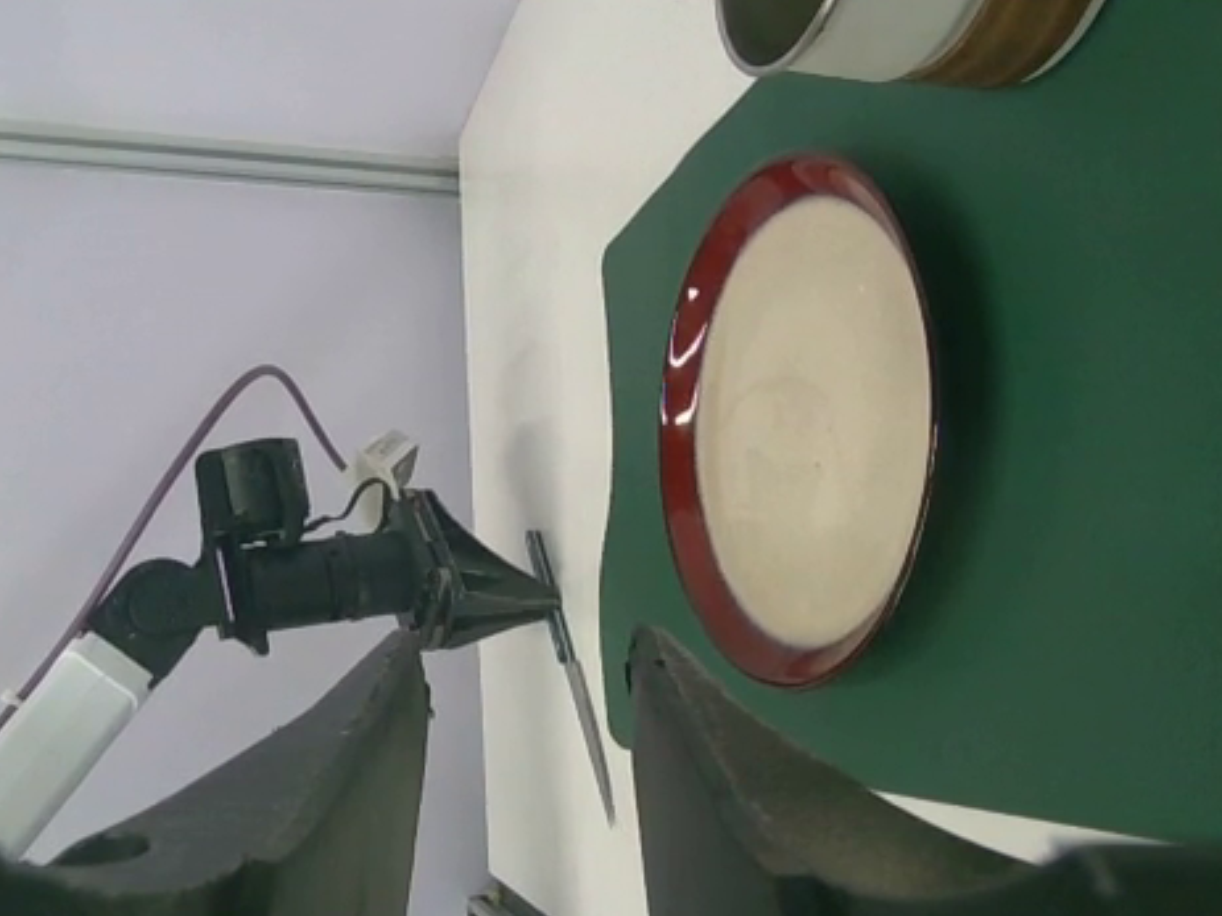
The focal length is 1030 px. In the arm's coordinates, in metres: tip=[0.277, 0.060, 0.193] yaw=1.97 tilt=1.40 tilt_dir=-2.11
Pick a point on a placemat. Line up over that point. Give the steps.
Placemat: at (1130, 642)
Where the gripper would land: right of the image
Gap right in the image ~ -0.066 m
Gap up in the image ~ -0.009 m
Image right, in the arm's axes = (cos(yaw), sin(yaw)) = (cos(1.97), sin(1.97)) = (-0.389, 0.921)
Image up, in the arm's axes = (-sin(yaw), cos(yaw)) = (-0.921, -0.389)
Move = gap right * image right + gap up * image up = -0.066 * (-0.389, 0.921) + (-0.009) * (-0.921, -0.389) = (0.034, -0.057) m
Target = tip + move = (0.277, 0.060) + (0.034, -0.057) = (0.311, 0.003) m
Distance to move = sqrt(0.034**2 + (-0.057)**2) = 0.066 m
Lined up to begin with (within 0.02 m)? 0.066 >= 0.02, so no
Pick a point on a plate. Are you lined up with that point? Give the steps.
Plate: at (795, 402)
Where the gripper would land: right of the image
Gap right in the image ~ -0.209 m
Gap up in the image ~ 0.073 m
Image right, in the arm's axes = (cos(yaw), sin(yaw)) = (cos(1.97), sin(1.97)) = (-0.389, 0.921)
Image up, in the arm's axes = (-sin(yaw), cos(yaw)) = (-0.921, -0.389)
Move = gap right * image right + gap up * image up = -0.209 * (-0.389, 0.921) + 0.073 * (-0.921, -0.389) = (0.014, -0.221) m
Target = tip + move = (0.277, 0.060) + (0.014, -0.221) = (0.291, -0.161) m
Distance to move = sqrt(0.014**2 + (-0.221)**2) = 0.221 m
Lined up (within 0.02 m)? 0.221 >= 0.02, so no
